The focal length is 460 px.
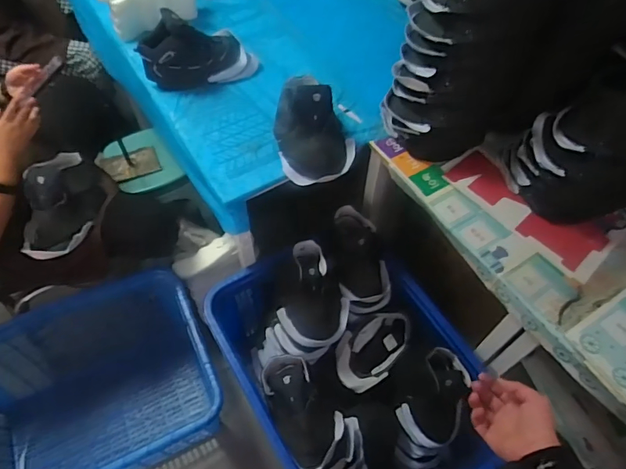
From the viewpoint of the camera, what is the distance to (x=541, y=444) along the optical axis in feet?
2.05

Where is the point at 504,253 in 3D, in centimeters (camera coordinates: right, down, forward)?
(43.1, 4.3, 104.3)

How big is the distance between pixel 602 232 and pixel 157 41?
1176mm

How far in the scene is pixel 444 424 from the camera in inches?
51.61

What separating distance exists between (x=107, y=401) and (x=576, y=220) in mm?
1552

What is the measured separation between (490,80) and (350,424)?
0.92 metres

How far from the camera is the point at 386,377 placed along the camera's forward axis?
138.9 cm

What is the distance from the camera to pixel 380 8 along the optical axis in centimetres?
149.4

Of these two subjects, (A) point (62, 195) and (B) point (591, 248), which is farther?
(A) point (62, 195)

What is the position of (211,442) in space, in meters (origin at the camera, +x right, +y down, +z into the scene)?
(-0.333, 0.686, 1.522)

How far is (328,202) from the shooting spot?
1.32m

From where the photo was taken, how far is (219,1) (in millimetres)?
1549

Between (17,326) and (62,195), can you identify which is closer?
(62,195)

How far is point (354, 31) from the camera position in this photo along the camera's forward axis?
4.675ft

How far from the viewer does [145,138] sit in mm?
1587

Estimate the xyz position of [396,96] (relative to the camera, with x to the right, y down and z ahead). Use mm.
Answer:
(204, -339, 1134)

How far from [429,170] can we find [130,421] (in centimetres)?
127.4

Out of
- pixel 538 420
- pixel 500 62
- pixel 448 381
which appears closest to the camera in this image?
pixel 538 420

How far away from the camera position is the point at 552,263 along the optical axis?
1026 mm

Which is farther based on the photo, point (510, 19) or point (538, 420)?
point (510, 19)

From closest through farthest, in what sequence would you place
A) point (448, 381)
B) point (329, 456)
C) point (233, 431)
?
1. point (329, 456)
2. point (448, 381)
3. point (233, 431)

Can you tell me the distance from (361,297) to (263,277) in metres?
0.33

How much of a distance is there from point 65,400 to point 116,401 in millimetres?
159
